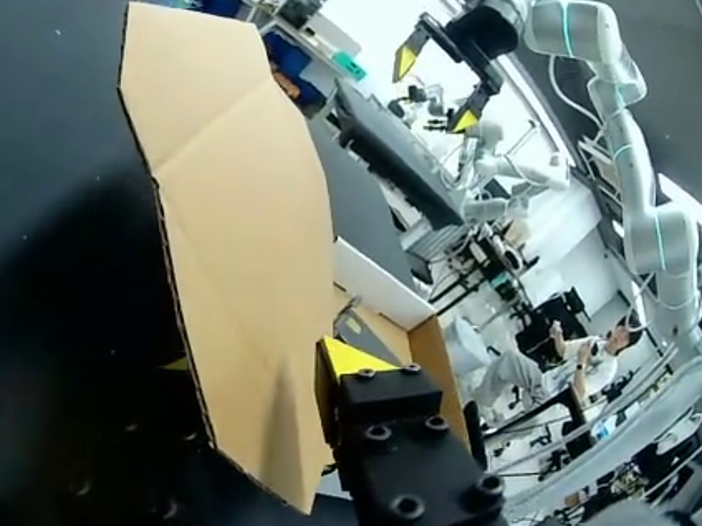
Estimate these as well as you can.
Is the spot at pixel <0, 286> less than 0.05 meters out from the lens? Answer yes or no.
no
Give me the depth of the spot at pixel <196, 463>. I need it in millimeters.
The camera is 129 millimeters from the spot at pixel <196, 463>.
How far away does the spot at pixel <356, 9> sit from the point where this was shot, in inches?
The depth is 146.2 inches.
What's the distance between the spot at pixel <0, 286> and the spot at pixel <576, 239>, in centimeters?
That's roughly 716.4 centimeters.
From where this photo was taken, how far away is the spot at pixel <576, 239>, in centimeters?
566.0 centimeters from the camera.
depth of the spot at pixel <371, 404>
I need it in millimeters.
79 millimeters, roughly.
